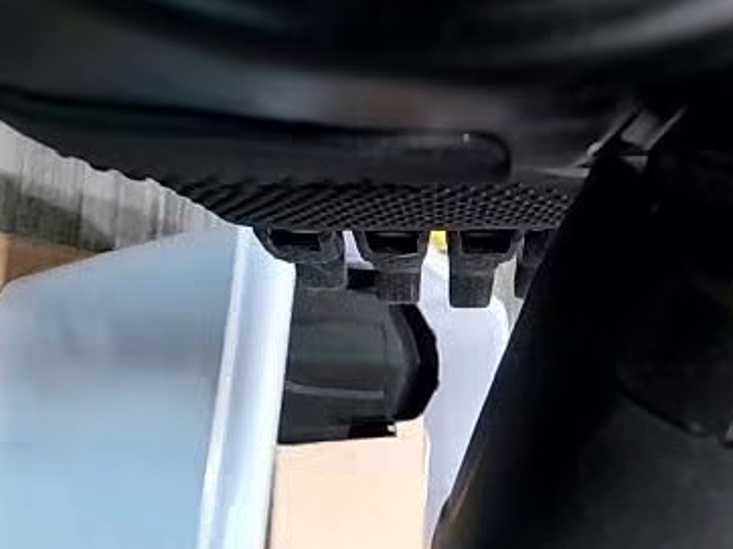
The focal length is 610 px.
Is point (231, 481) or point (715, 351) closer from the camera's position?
point (715, 351)

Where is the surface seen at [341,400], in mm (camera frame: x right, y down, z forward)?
(-22, 108, 525)

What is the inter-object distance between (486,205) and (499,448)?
0.112 ft

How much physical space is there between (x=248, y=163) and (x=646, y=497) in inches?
2.42

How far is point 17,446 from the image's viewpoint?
48.6 cm

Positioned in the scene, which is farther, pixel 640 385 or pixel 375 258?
pixel 375 258

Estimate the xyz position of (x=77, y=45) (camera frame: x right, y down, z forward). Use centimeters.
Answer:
(-2.5, -2.0, 6.1)

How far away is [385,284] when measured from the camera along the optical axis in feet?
0.510

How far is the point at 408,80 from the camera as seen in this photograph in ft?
0.196

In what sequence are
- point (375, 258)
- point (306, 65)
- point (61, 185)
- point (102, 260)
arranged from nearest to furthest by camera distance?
point (306, 65), point (375, 258), point (102, 260), point (61, 185)

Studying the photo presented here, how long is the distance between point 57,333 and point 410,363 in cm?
29.2

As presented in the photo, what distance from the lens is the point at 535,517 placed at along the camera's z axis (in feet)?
0.256

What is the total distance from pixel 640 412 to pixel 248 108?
2.15 inches

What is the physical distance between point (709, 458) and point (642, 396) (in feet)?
0.033

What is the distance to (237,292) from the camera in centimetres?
37.2

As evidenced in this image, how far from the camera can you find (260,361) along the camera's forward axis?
1.182 ft

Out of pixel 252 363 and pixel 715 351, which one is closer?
pixel 715 351

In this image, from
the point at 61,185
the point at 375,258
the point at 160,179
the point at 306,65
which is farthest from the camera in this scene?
the point at 61,185

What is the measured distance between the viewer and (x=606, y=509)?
0.239ft

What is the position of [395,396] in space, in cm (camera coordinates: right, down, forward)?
(2.8, 11.7, 58.3)

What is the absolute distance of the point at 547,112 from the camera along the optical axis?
61mm

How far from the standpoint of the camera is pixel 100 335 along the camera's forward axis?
45.2cm

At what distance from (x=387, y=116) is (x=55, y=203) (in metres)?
0.788
